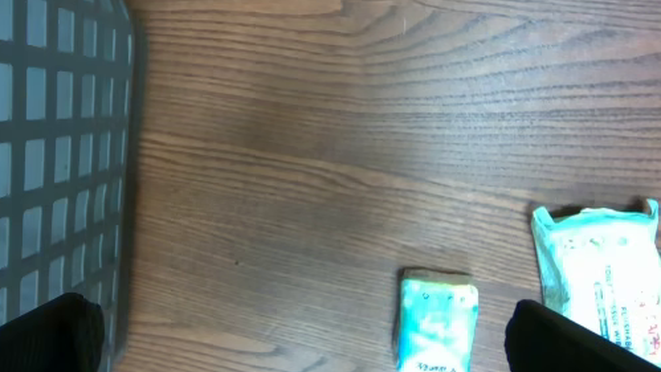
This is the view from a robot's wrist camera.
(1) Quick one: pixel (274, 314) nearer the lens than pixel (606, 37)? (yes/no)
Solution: No.
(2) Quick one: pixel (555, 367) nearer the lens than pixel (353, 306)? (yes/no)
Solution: Yes.
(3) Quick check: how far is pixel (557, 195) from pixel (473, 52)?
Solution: That's roughly 119 millimeters.
